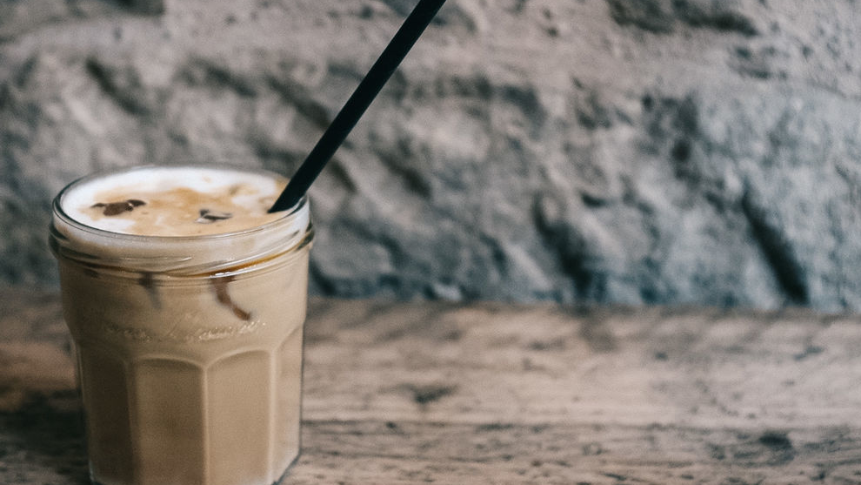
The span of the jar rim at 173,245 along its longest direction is 7.9 centimetres.
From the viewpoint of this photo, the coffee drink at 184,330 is 35.0 centimetres away.
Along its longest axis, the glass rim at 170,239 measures 8.1 centimetres.
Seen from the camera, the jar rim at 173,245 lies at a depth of 34.0 centimetres.
